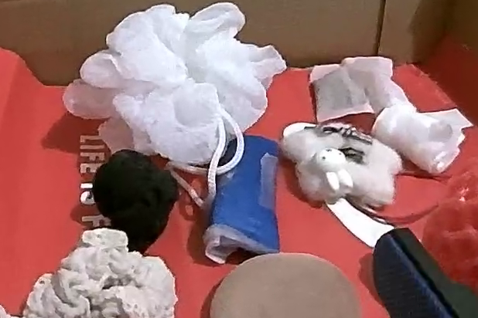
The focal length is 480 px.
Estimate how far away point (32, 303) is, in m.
0.135
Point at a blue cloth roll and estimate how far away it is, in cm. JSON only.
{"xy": [246, 202], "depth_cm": 18.4}
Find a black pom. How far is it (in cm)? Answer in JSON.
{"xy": [138, 194], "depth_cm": 18.1}
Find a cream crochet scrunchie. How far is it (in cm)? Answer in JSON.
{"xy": [87, 306], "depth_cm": 13.4}
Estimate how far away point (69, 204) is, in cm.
20.7
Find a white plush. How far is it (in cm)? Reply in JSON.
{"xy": [343, 171], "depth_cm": 20.2}
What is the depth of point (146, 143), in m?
0.200
